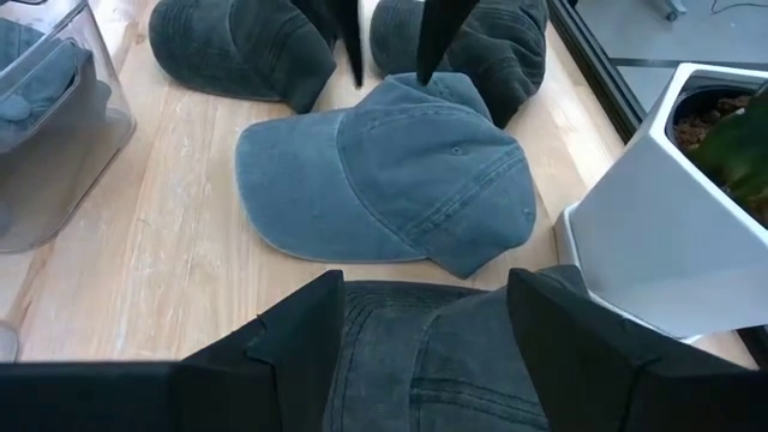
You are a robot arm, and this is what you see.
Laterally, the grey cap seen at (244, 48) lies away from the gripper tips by 140mm left.
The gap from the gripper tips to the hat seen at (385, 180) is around 154mm.
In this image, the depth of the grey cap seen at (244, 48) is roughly 345mm.
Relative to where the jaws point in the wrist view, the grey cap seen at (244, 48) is 78mm up.
